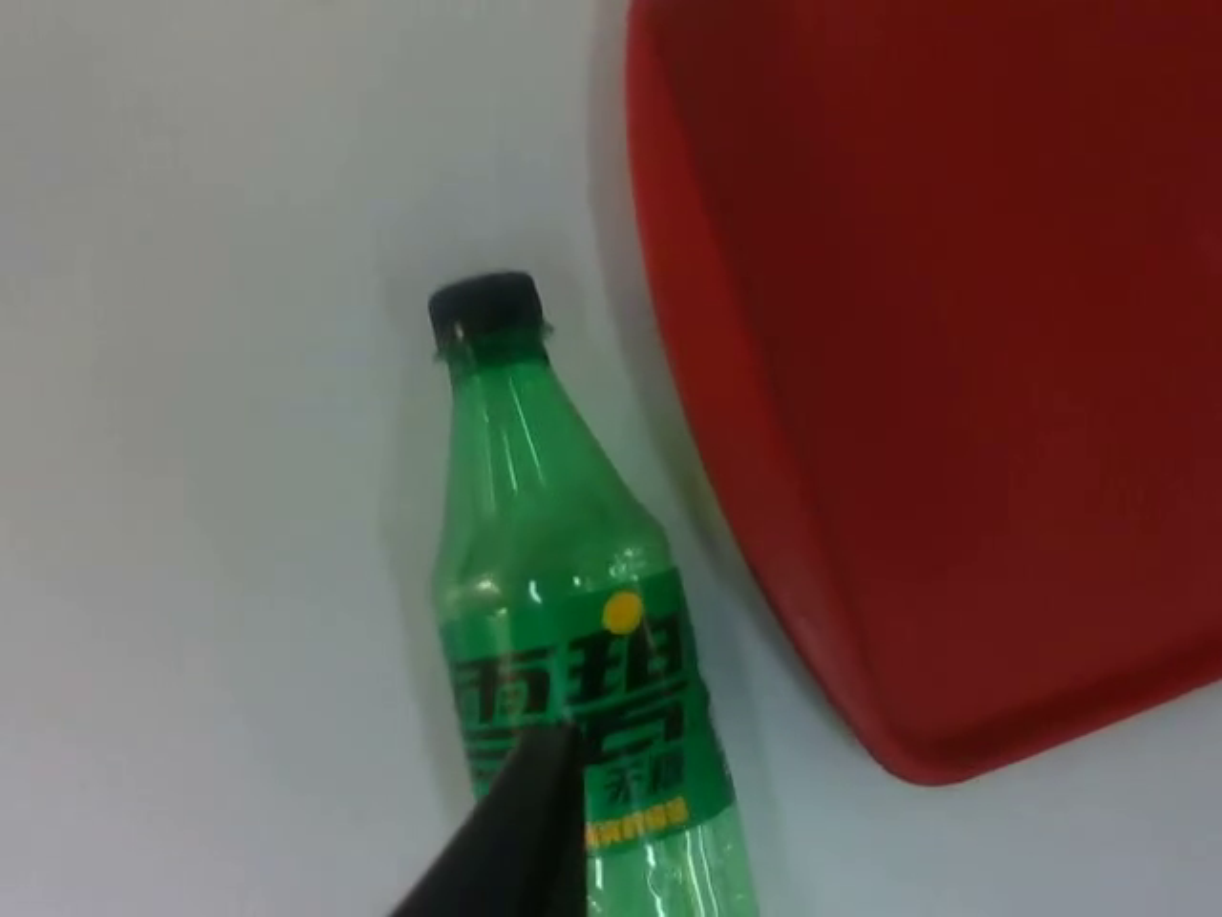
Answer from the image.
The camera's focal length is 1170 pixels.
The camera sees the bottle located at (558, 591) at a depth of 27 cm.
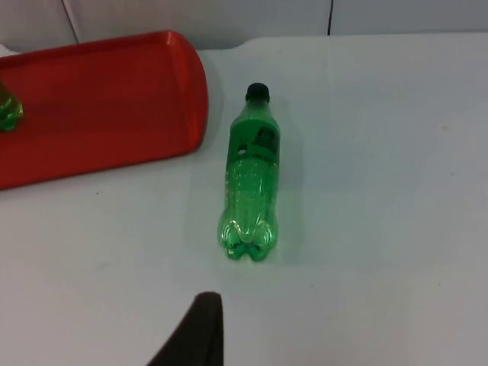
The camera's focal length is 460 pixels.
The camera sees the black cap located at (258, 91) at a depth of 59 cm.
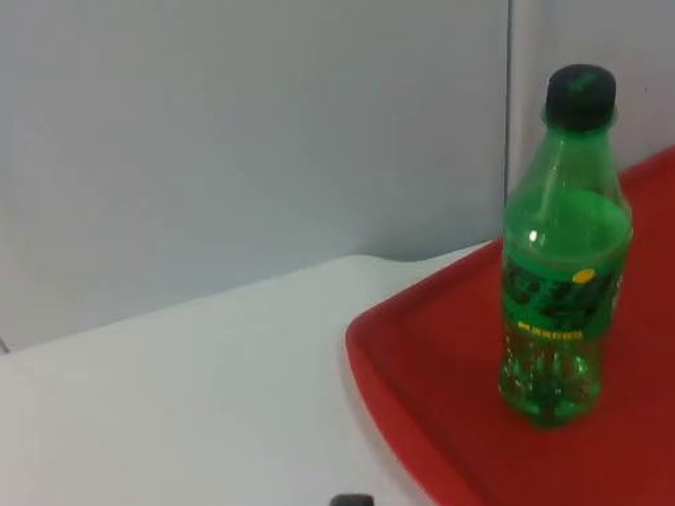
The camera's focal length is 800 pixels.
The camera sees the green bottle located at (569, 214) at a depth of 38 cm.
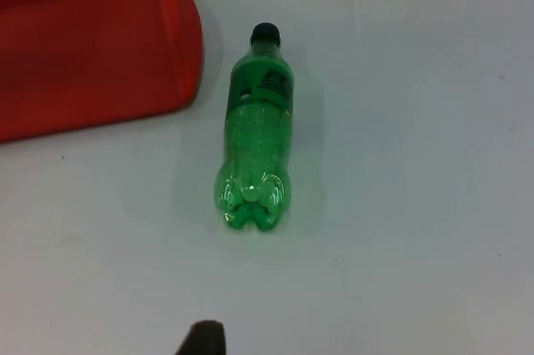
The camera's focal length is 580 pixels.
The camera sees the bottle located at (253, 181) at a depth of 45 cm.
